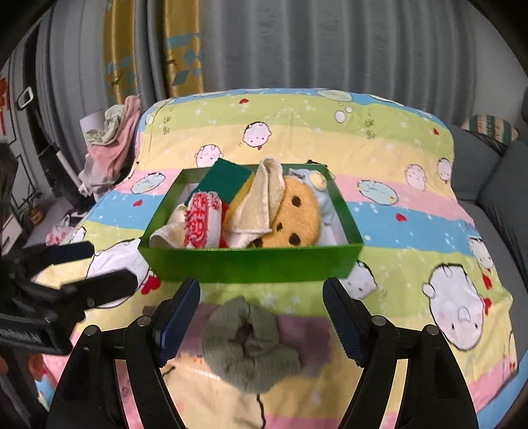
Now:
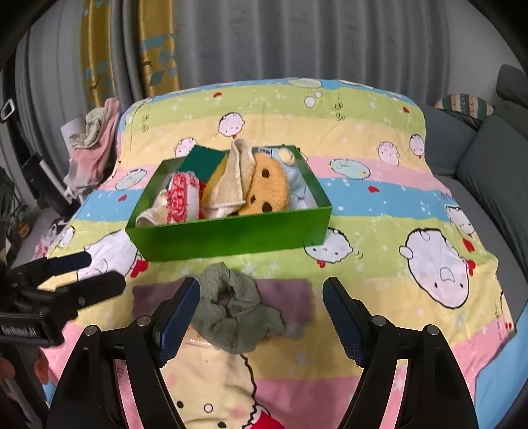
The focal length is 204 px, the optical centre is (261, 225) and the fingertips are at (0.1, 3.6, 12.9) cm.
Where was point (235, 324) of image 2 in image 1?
[252, 366]
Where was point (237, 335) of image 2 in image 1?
[253, 376]
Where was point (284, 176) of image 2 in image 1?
[317, 207]
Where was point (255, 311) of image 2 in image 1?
[273, 351]
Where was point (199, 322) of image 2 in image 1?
[215, 361]
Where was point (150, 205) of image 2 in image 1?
[166, 219]
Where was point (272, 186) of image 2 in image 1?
[302, 217]
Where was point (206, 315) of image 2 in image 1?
[222, 354]
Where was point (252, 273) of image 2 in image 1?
[272, 306]
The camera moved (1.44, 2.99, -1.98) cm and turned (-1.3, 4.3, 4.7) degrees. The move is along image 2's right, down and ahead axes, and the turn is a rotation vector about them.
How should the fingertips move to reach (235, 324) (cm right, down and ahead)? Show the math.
Match in image 1: (252, 366)
Lens distortion: too large to triangulate
Estimated depth ≈ 17.1 cm
Right of the camera ≈ -2.4 cm
Down from the camera ≈ 9.1 cm
From the fingertips = (right, down, depth) − fingertips = (-2.4, 9.1, 17.1) − (0.1, 3.6, 12.9) = (-2.5, 5.5, 4.2) cm
Between the fingers? no
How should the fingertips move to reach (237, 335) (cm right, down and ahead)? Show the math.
Match in image 1: (253, 376)
Lens distortion: too large to triangulate
Estimated depth ≈ 16.4 cm
Right of the camera ≈ -2.2 cm
Down from the camera ≈ 9.8 cm
From the fingertips = (right, down, depth) − fingertips = (-2.2, 9.8, 16.4) − (0.1, 3.6, 12.9) = (-2.3, 6.2, 3.5) cm
Between the fingers? no
